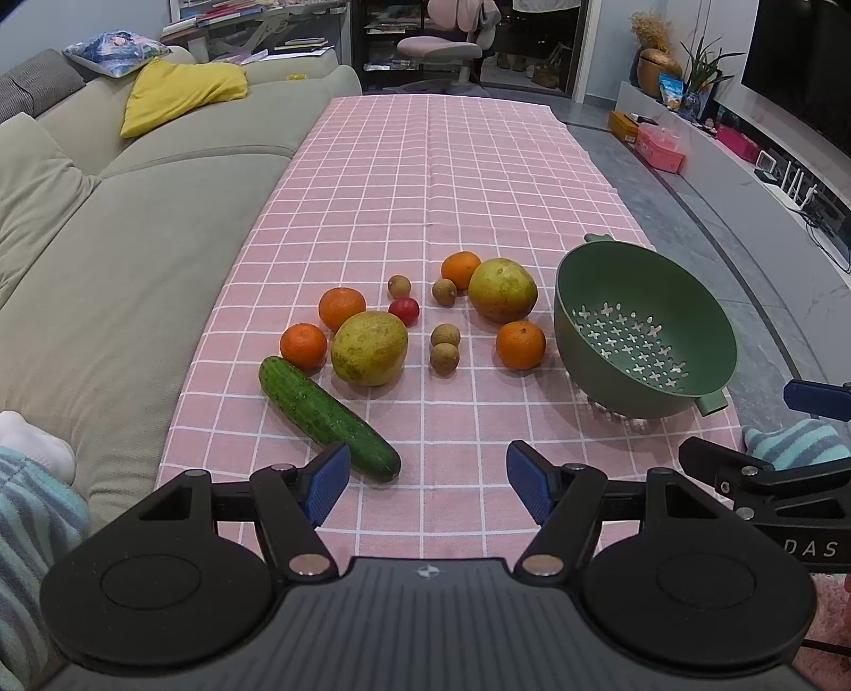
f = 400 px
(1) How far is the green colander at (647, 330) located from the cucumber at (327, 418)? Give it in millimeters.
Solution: 348 mm.
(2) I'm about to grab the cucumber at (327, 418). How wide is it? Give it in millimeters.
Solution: 37 mm.
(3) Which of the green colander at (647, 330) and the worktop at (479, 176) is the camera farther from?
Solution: The worktop.
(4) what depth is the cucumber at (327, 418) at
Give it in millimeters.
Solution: 290 mm.
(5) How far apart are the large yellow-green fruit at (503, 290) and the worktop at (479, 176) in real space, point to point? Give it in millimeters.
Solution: 339 mm.
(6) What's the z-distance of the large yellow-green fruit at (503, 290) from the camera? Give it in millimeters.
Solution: 362 mm.
